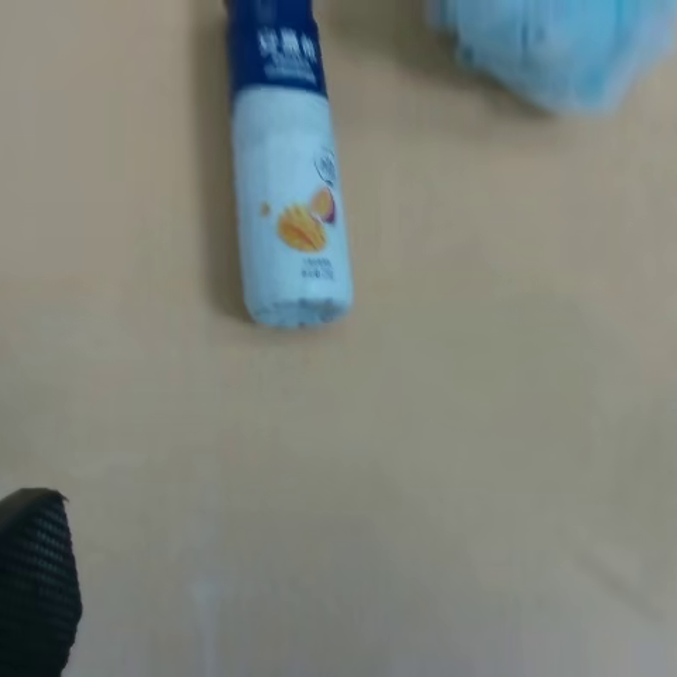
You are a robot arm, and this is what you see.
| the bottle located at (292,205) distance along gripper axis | 10.8 in |
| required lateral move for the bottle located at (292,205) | Left |
